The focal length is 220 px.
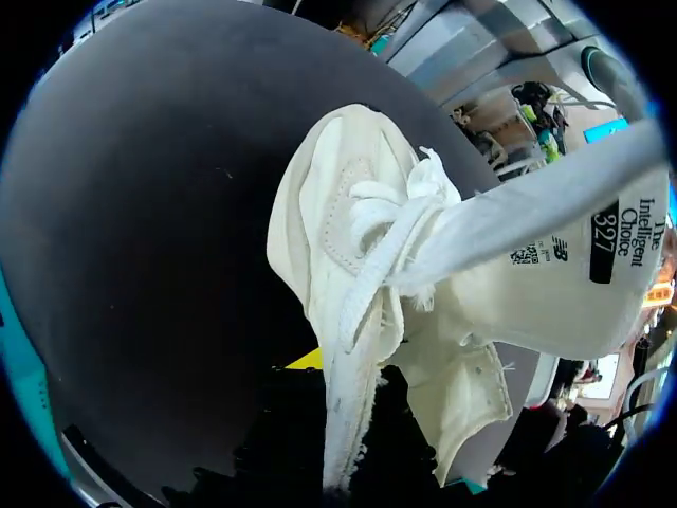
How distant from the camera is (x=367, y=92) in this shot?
0.802 ft

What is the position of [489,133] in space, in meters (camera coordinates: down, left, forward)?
(-1.061, -1.290, 1.337)

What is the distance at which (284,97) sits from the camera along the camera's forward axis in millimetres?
195

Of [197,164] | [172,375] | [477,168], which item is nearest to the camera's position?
[172,375]

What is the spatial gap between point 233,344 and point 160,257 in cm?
9.2

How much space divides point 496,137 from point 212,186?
2093mm

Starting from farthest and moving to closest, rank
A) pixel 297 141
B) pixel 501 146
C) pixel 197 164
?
pixel 501 146, pixel 297 141, pixel 197 164

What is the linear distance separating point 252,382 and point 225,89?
0.957 feet

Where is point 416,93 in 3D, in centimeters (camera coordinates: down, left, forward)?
(-28.9, -13.9, 29.3)

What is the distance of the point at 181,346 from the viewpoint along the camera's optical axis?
0.14 metres

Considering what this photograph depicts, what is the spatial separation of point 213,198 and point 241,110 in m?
0.10

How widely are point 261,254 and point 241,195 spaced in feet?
0.17

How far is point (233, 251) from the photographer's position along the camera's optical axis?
163mm

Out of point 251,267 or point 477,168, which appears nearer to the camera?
point 251,267

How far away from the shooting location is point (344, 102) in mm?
226

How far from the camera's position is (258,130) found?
7.11 inches

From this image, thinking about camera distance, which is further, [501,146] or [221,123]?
[501,146]

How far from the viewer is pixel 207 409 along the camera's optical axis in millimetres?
135

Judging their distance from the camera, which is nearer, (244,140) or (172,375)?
(172,375)

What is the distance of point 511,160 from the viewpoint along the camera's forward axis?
1328mm

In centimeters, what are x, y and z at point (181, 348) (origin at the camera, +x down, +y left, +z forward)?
(7.1, 12.3, 13.6)

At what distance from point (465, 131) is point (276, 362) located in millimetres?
2057

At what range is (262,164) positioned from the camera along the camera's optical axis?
0.18m
